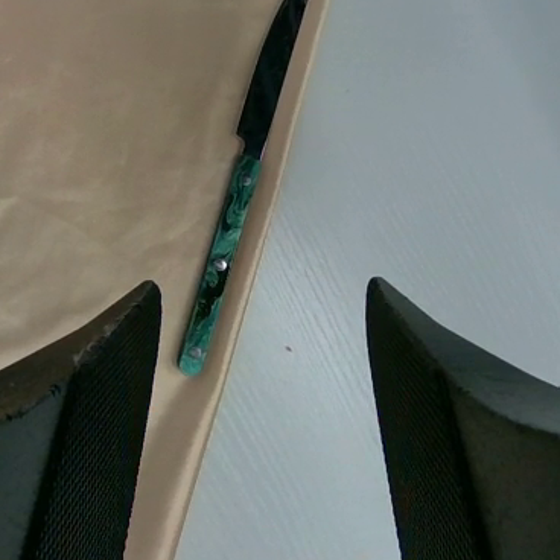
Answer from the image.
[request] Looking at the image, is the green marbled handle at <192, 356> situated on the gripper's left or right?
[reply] left
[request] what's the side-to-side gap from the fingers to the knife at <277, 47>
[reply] 0.9 centimetres right
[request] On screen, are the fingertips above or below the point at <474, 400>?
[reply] above
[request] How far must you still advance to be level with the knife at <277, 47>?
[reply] 19.3 centimetres
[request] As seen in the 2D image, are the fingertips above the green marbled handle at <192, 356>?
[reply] yes
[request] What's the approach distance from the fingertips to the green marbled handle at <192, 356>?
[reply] 5.4 centimetres
